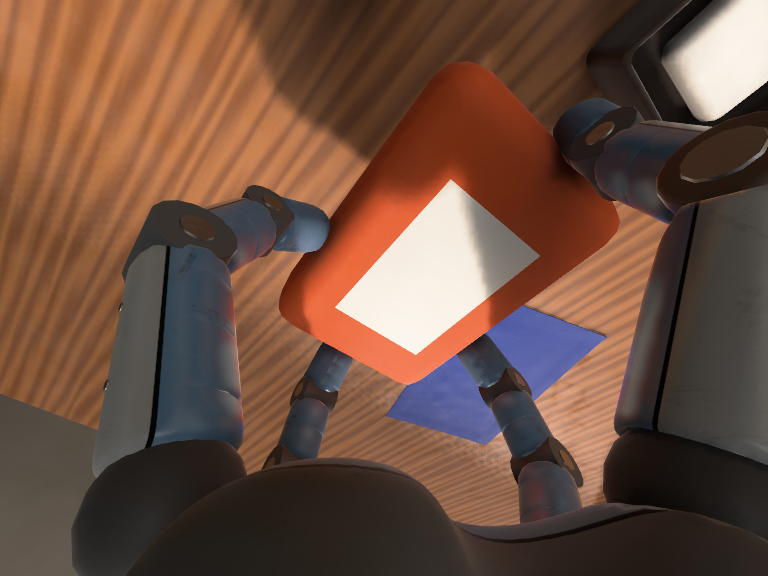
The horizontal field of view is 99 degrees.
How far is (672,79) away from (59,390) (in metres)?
0.675

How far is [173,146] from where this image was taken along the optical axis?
9.58 inches

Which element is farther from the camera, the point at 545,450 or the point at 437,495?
the point at 437,495

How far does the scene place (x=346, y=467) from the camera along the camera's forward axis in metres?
0.036

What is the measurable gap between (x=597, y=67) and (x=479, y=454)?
45.6 centimetres

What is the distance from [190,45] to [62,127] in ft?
0.396

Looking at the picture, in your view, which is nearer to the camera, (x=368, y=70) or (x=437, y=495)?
(x=368, y=70)

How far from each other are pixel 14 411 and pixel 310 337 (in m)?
1.270

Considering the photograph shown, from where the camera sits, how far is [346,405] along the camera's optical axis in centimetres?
41.3

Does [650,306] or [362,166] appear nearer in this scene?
[650,306]

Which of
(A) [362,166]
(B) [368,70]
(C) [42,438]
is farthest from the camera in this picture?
(C) [42,438]

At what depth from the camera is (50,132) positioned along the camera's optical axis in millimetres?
241

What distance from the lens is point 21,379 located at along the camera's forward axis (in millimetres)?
406

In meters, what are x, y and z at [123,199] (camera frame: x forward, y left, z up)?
(0.268, 0.212, 0.072)

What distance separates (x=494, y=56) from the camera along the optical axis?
0.206 m

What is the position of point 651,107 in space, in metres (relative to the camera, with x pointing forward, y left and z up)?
(0.180, -0.146, 0.099)

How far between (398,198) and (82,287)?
35.9 cm

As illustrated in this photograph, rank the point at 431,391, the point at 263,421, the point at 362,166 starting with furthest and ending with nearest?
the point at 263,421 > the point at 431,391 > the point at 362,166

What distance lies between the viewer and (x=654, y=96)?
0.212 meters

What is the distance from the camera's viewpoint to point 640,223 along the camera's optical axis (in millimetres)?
264

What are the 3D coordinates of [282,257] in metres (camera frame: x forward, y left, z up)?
(0.294, 0.091, 0.027)

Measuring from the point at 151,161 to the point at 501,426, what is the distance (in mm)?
300

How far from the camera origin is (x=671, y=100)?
8.36 inches
